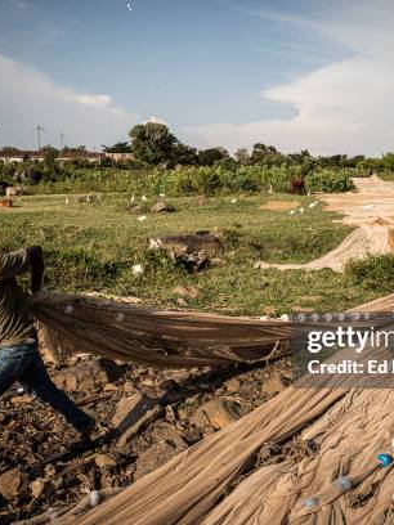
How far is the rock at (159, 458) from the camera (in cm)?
321.1
